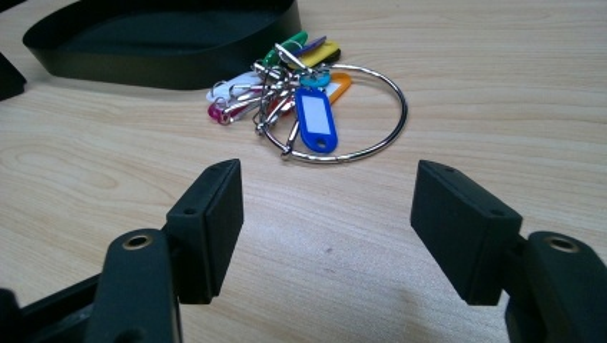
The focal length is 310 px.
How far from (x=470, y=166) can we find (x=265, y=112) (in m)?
0.118

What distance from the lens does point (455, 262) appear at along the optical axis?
78mm

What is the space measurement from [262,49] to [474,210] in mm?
203

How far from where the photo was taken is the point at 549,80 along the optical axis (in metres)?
0.184

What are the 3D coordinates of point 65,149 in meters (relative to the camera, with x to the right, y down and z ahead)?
(-0.168, -0.015, 0.217)

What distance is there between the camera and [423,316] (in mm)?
111

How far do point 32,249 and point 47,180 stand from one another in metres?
0.055

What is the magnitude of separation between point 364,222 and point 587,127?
0.412 ft

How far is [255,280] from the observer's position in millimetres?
130

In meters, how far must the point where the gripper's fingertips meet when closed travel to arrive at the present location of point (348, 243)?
0.035

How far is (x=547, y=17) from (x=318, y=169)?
22.0 centimetres

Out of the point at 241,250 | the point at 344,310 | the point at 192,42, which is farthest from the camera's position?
the point at 192,42

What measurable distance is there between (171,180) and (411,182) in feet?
0.432

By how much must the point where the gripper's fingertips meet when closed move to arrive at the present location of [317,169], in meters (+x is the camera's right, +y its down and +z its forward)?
(-0.001, -0.008, 0.054)

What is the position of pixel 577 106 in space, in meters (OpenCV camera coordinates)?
(0.149, -0.035, 0.167)

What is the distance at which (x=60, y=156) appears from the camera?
21.2 cm

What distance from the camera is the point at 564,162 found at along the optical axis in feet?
0.475

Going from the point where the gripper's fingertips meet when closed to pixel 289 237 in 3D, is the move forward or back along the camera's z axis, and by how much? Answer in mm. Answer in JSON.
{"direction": "forward", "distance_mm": 29}

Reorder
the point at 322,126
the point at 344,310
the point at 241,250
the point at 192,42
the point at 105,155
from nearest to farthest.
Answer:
the point at 344,310, the point at 241,250, the point at 322,126, the point at 105,155, the point at 192,42

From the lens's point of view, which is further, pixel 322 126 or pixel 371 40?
pixel 371 40

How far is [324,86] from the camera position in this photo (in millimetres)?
209

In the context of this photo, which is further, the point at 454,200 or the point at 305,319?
the point at 305,319

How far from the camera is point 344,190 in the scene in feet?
0.507

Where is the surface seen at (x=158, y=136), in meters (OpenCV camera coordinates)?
(-0.098, -0.024, 0.210)

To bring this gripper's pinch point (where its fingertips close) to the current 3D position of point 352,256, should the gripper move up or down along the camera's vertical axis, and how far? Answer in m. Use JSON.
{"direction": "down", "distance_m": 0.029}

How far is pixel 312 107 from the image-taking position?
0.600 ft
